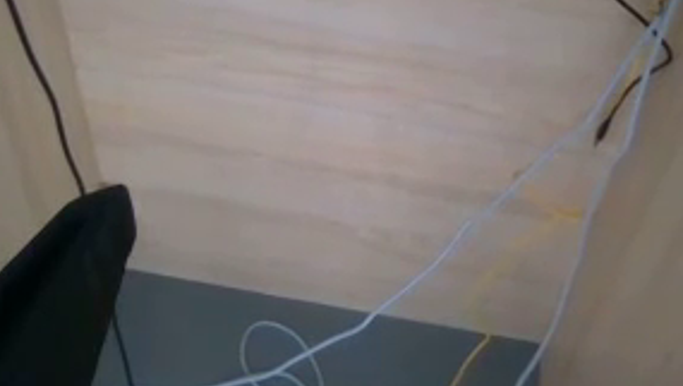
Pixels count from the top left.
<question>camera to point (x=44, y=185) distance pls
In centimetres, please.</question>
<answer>104.2 cm</answer>
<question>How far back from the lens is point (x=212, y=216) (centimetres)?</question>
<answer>119.3 cm</answer>
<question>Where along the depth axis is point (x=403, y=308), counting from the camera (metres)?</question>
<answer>1.264 m</answer>
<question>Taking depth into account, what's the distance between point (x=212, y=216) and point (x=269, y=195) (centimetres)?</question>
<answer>10.9 cm</answer>
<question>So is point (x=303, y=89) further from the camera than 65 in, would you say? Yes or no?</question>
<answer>no</answer>
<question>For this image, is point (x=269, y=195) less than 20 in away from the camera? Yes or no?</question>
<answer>no</answer>
